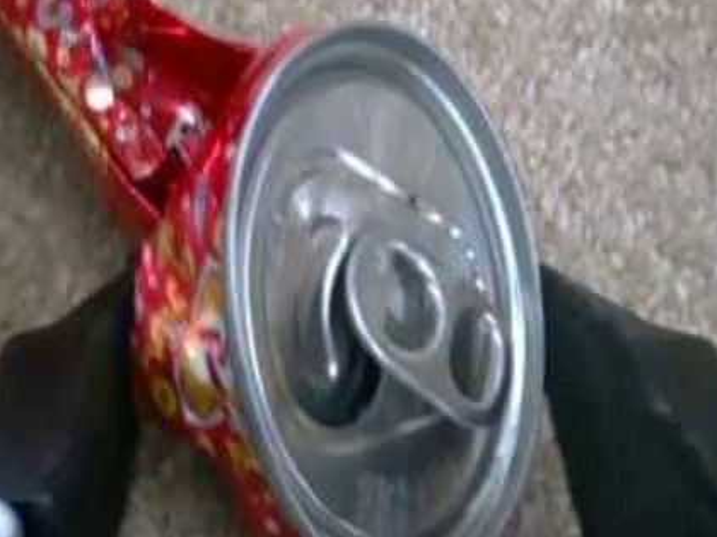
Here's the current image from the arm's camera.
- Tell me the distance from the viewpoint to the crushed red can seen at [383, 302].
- The crushed red can seen at [383, 302] sits about 4.4 inches away.
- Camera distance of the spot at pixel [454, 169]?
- The camera is 5.0 inches from the spot at pixel [454, 169].
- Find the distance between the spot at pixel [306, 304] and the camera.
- About 4.3 inches.
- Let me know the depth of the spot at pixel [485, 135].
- It's 5.0 inches away.
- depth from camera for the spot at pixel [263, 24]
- Roughly 6.1 inches from the viewpoint.
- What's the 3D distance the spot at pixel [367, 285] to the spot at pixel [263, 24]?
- The distance is about 2.4 inches.
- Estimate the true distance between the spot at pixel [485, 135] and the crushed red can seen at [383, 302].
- roughly 1.1 inches
